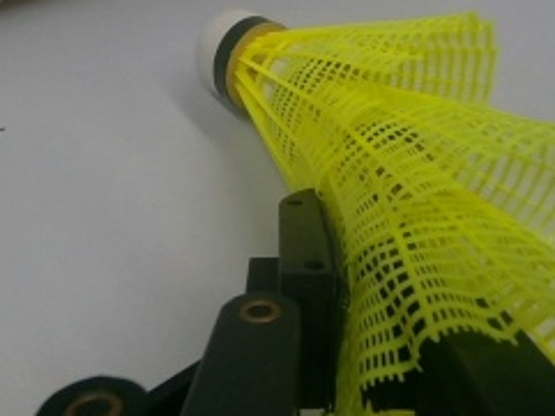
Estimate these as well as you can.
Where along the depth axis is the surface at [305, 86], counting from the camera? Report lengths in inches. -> 4.2in
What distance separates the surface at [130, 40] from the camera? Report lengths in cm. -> 17.0cm
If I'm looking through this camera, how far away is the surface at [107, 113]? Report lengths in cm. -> 15.1cm
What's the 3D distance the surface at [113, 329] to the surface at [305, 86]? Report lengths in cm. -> 6.9cm
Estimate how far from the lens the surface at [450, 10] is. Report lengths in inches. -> 7.9in
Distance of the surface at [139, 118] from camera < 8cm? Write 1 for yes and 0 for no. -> 0
